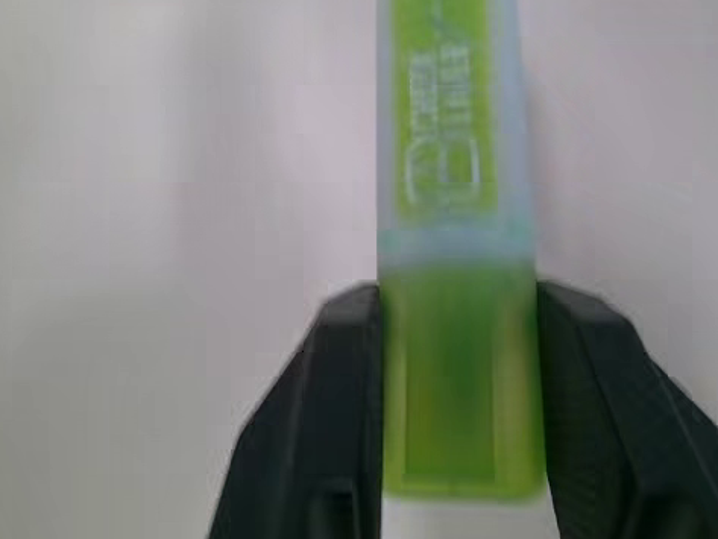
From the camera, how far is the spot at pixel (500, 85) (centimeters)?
9.2 centimeters

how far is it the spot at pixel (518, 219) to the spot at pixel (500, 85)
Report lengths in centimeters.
2.2 centimeters

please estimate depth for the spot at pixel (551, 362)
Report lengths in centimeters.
8.2 centimeters

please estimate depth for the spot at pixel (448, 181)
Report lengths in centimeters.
9.0 centimeters

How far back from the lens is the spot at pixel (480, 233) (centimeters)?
8.7 centimeters

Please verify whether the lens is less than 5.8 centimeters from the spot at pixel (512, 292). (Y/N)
N

